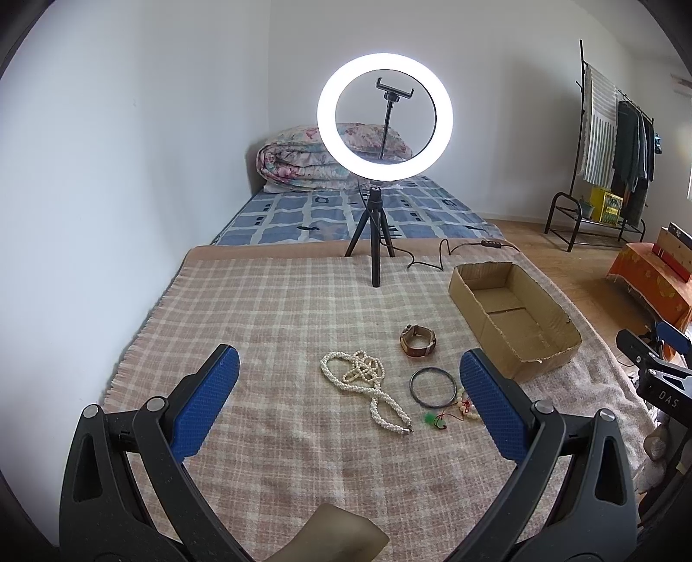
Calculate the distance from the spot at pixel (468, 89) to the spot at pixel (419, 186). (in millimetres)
888 mm.
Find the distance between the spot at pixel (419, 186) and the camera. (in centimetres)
141.9 cm.
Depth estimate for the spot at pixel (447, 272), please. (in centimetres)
60.2 cm.
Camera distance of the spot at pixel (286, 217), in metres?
0.948 m.
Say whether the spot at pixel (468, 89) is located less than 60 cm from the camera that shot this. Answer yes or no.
No.
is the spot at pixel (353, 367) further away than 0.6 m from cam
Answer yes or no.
No.
